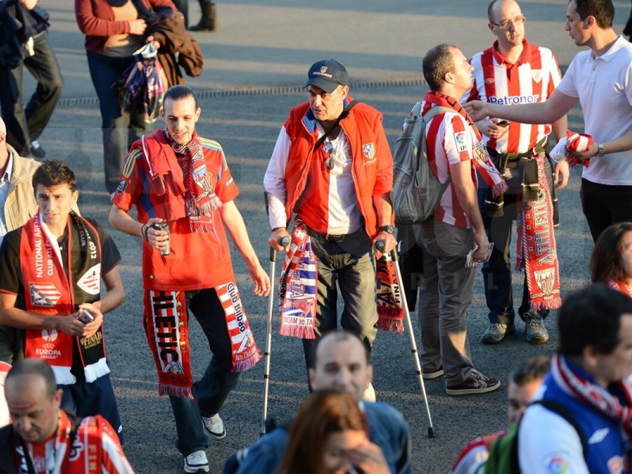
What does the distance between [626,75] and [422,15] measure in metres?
22.7

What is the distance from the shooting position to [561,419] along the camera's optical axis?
5975 mm

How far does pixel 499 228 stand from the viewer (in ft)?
46.1

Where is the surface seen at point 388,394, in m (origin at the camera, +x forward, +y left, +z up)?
(12.70, -0.46, -0.99)

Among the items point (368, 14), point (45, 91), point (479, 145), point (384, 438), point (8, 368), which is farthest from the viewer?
point (368, 14)

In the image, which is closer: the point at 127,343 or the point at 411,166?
the point at 411,166

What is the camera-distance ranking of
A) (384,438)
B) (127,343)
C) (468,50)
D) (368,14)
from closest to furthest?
(384,438)
(127,343)
(468,50)
(368,14)

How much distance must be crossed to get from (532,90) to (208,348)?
290 cm

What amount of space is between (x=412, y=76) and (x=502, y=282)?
13.6 meters

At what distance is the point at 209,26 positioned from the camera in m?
34.1

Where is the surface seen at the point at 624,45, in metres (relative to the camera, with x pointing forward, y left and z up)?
(11.98, -1.83, 1.14)

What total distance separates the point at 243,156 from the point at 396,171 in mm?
10357

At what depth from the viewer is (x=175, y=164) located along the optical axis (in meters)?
10.9

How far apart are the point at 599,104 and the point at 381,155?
1.44 meters

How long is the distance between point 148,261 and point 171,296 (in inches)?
9.1

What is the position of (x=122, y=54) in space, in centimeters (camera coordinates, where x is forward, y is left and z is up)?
(1896, 182, 172)

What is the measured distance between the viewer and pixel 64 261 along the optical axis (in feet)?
32.0

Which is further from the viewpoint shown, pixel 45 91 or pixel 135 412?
pixel 45 91

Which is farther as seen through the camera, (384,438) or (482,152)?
(482,152)

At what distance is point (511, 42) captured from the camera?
1386 centimetres

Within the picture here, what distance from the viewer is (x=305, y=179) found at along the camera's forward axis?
11461mm

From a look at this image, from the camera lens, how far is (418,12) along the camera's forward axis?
34.7m

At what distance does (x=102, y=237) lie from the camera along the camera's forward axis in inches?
401
